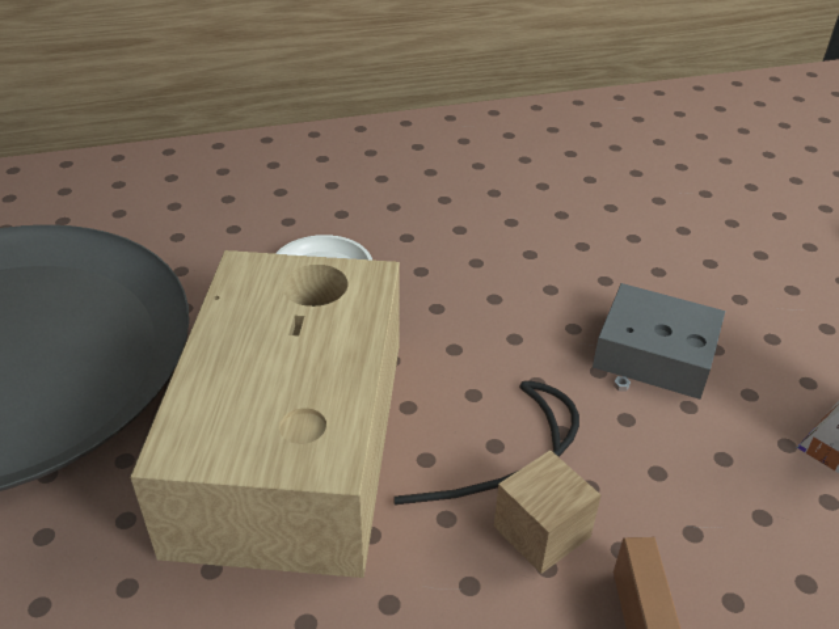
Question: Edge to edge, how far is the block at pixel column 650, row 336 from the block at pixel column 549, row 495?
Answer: Approximately 4.7 inches

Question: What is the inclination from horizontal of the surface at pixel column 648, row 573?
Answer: Approximately 0°

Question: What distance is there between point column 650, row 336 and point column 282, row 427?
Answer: Approximately 10.6 inches

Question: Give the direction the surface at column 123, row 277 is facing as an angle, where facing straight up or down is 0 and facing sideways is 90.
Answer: Approximately 24°

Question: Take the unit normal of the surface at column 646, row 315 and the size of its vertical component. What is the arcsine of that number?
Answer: Approximately 90°

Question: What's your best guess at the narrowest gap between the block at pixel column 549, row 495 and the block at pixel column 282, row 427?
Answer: Approximately 2.9 inches

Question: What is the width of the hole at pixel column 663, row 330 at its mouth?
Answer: Approximately 0.5 inches

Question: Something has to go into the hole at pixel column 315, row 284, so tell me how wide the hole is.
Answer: Approximately 1.7 inches

